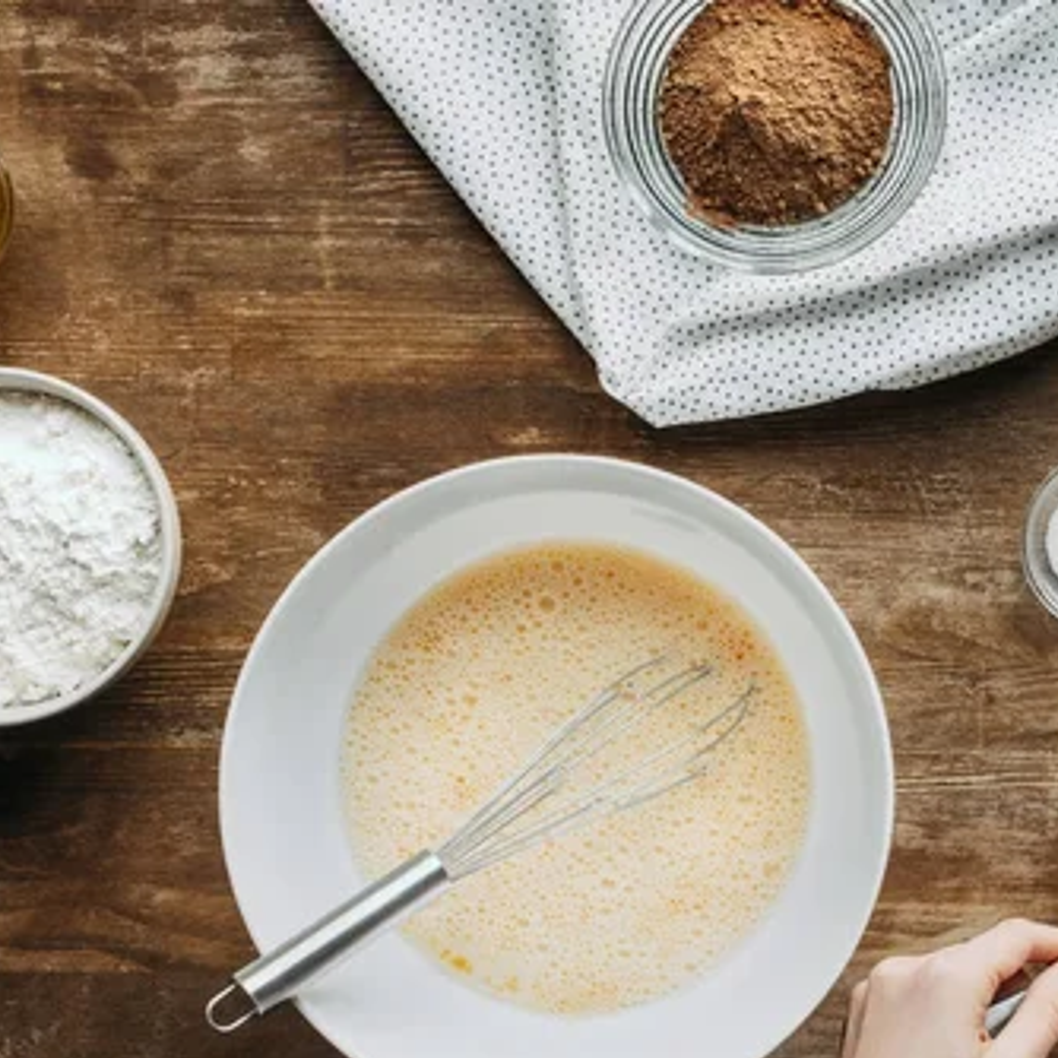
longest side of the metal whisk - 0.238 metres.
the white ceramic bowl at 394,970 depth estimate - 1.006 metres.
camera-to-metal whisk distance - 1.011 metres.
